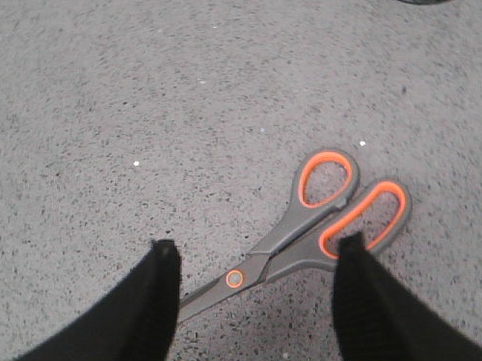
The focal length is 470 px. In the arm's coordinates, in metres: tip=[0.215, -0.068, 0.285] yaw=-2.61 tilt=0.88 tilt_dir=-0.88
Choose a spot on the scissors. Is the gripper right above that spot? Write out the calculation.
Scissors: at (293, 245)
Spot straight below the gripper: (304, 349)
Offset right in the picture ≈ -0.005 m
Offset up in the picture ≈ 0.057 m
Picture right, in the arm's axes = (cos(yaw), sin(yaw)) = (cos(-2.61), sin(-2.61)) = (-0.862, -0.507)
Picture up, in the arm's axes = (-sin(yaw), cos(yaw)) = (0.507, -0.862)
Move = offset right × picture right + offset up × picture up = -0.005 × (-0.862, -0.507) + 0.057 × (0.507, -0.862) = (0.033, -0.047) m
Goal = tip + move = (0.215, -0.068) + (0.033, -0.047) = (0.248, -0.115) m
Distance to move = √(0.033² + (-0.047)²) = 0.057 m
Lined up (within 0.02 m)? 0.057 ≥ 0.02, so no
